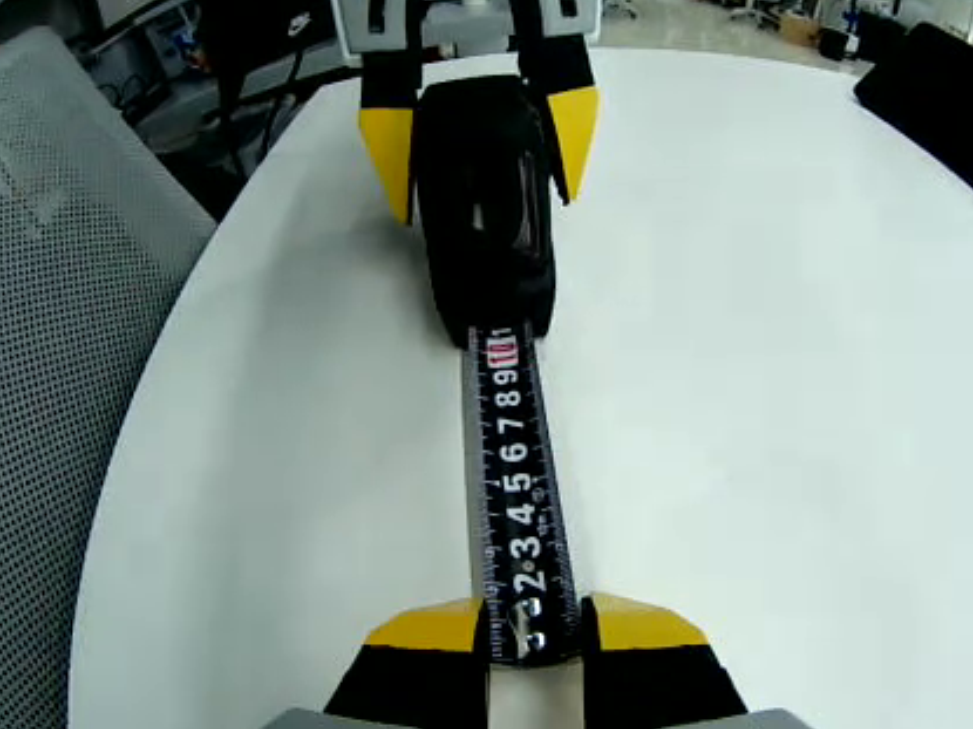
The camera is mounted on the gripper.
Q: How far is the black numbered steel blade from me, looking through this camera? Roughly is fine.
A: 134 mm or so.
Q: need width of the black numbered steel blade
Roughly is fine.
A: Approximately 23 mm.
